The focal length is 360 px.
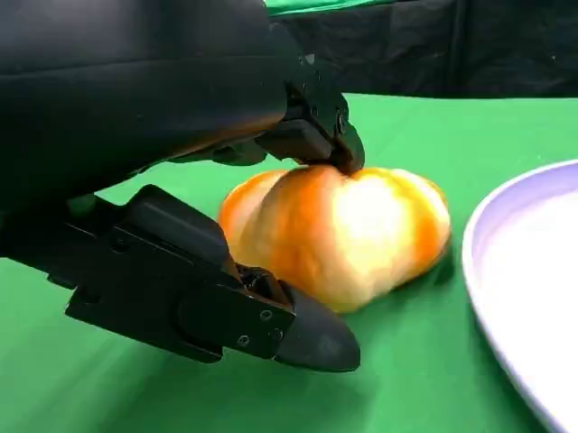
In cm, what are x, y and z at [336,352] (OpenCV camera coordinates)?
(1.1, 3.6, 9.5)

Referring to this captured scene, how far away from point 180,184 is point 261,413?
213 millimetres

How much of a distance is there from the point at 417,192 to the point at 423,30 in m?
0.686

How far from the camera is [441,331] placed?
0.129 meters

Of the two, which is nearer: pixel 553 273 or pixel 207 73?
pixel 207 73

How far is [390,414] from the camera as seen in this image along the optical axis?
105mm

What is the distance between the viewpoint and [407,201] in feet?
0.439

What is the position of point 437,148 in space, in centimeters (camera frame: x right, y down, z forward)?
(11.4, -5.6, 28.2)

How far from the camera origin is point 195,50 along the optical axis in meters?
0.069

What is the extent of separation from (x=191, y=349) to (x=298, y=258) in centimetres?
4.9

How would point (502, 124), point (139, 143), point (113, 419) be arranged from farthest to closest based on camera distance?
point (502, 124) > point (113, 419) > point (139, 143)

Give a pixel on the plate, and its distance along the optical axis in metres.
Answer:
[506, 271], 0.143 metres

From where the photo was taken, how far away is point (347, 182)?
0.131 m

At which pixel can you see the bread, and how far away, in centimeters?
[348,230], 12.0 centimeters

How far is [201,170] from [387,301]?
214 millimetres

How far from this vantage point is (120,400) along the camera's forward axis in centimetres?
12.1

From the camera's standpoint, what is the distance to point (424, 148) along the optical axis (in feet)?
0.939

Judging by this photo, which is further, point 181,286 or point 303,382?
point 303,382

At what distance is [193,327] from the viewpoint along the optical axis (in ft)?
0.268
